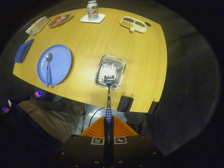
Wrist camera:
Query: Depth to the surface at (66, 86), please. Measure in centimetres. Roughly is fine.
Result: ~30 cm
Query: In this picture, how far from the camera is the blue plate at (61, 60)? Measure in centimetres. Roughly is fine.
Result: ~28 cm
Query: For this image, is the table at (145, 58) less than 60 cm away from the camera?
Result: yes
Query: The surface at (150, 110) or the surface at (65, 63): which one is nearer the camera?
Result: the surface at (65, 63)
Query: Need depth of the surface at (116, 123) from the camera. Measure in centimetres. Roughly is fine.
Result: ~11 cm
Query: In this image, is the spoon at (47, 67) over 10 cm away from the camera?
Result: yes
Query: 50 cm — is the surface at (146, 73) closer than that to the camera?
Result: yes
